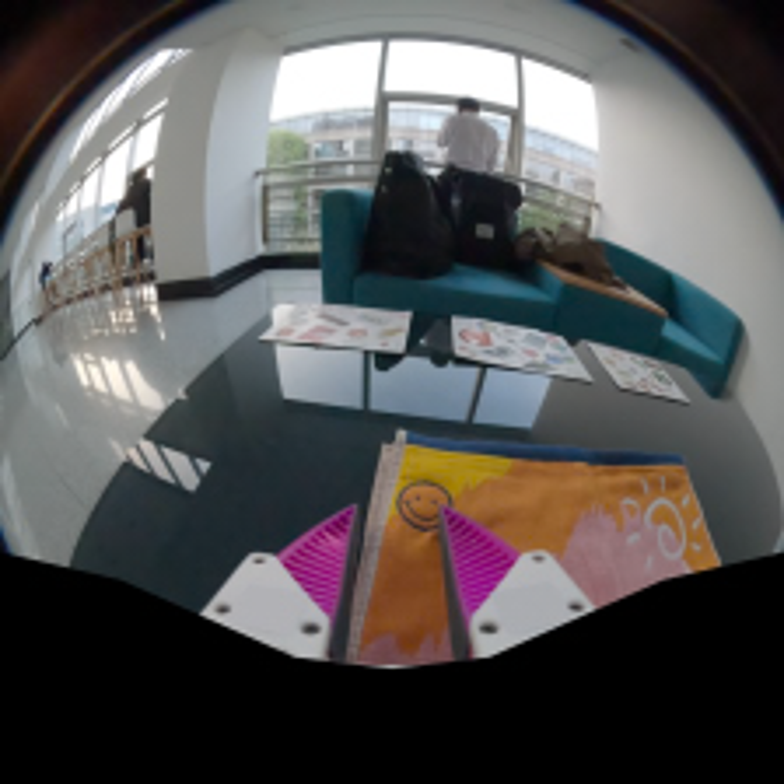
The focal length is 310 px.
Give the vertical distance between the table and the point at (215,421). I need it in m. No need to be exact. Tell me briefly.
It's 0.00 m up.
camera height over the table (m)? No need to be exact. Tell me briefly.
It's 0.19 m up.
